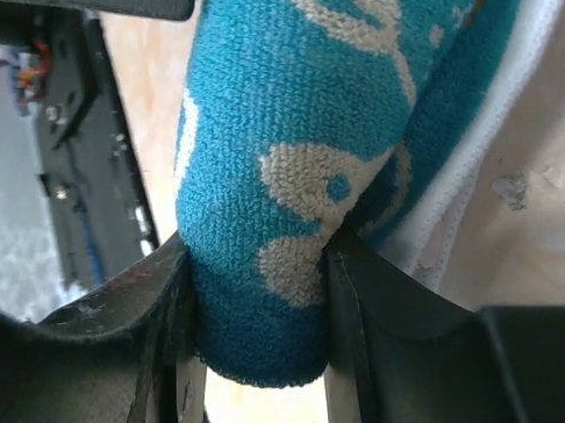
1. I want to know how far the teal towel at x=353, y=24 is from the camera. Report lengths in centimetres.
It's about 9 cm away.
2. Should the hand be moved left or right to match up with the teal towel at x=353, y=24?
I'd say right.
